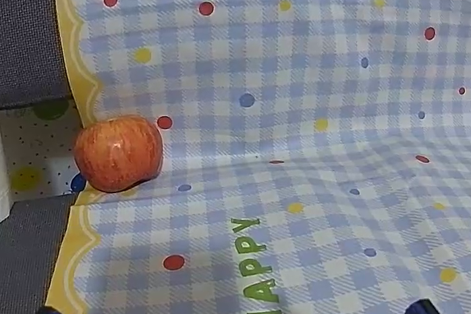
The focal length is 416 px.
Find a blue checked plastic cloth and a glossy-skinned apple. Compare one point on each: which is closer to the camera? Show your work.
Blue checked plastic cloth: pixel (303, 145), depth ≈ 43.7 cm
Glossy-skinned apple: pixel (119, 160), depth ≈ 34.8 cm
Compare the depths: 34.8 < 43.7
Answer: glossy-skinned apple
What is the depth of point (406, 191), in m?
0.348
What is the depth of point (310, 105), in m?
0.416
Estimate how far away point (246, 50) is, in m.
0.365
